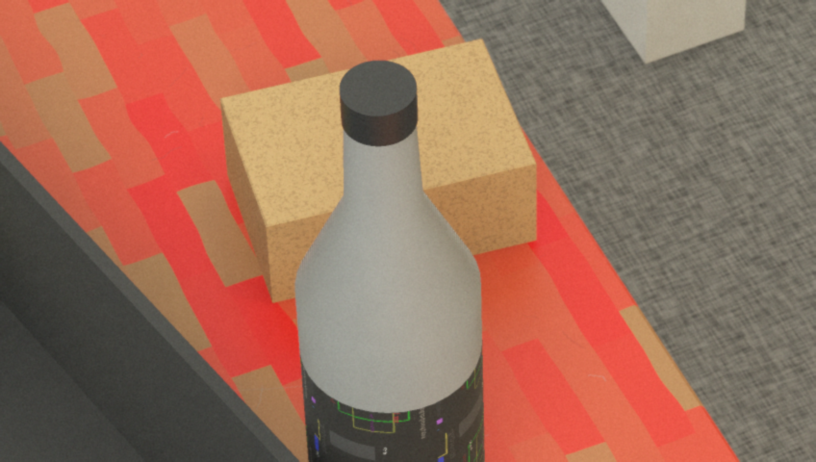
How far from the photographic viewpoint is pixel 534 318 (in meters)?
1.689

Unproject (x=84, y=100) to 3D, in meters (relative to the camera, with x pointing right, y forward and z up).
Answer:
(-0.162, 1.793, 0.065)

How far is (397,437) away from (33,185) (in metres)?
0.226

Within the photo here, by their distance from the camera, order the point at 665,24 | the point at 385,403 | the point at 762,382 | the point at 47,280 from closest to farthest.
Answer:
the point at 385,403
the point at 47,280
the point at 762,382
the point at 665,24

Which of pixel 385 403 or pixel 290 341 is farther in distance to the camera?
pixel 290 341

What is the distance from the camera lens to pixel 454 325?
56.70 inches

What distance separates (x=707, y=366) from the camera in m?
2.781

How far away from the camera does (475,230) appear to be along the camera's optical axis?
1703 millimetres

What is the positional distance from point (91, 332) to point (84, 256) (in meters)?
0.055

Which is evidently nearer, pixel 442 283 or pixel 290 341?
pixel 442 283

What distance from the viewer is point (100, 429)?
1.647 m

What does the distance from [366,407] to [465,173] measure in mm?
242

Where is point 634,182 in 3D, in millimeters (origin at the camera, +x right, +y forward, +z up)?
(184, 2913, 40)

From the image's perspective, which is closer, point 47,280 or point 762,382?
point 47,280

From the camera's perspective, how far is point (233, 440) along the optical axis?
1.518 meters

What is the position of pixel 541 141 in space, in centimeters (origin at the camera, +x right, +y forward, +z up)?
(11.0, 294.6, 7.4)

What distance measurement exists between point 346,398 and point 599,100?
1535 mm

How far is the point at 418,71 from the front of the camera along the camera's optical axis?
5.651 ft

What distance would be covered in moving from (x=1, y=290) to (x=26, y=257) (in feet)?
0.202

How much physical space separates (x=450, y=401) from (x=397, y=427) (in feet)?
0.079

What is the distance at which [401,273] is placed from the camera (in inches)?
55.89

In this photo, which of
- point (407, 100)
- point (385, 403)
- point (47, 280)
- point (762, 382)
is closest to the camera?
point (407, 100)

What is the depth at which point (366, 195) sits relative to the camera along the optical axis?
4.589 feet
